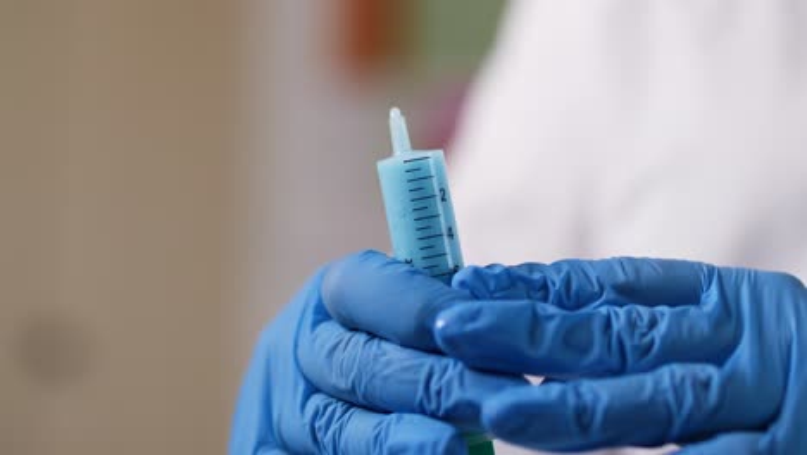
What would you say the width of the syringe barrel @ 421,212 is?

Approx. 0.7 inches

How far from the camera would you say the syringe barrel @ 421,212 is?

Approx. 15.4 inches

